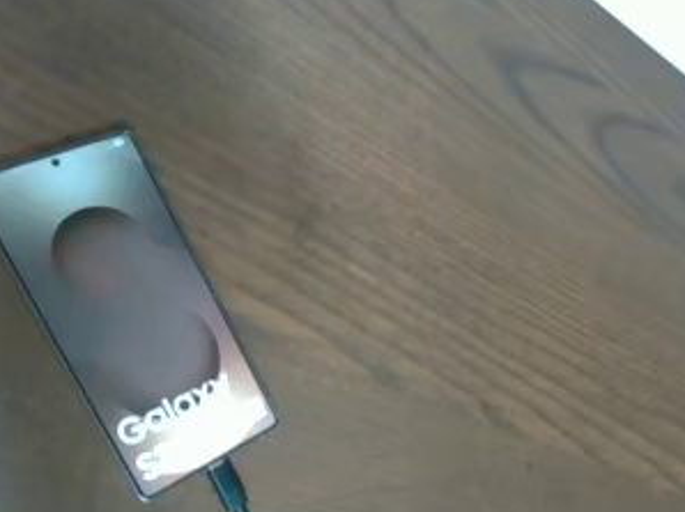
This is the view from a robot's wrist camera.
width of the phone in scene: 8 centimeters
the phone distance from viewpoint: 34 centimeters
length estimate for the phone: 16 centimeters
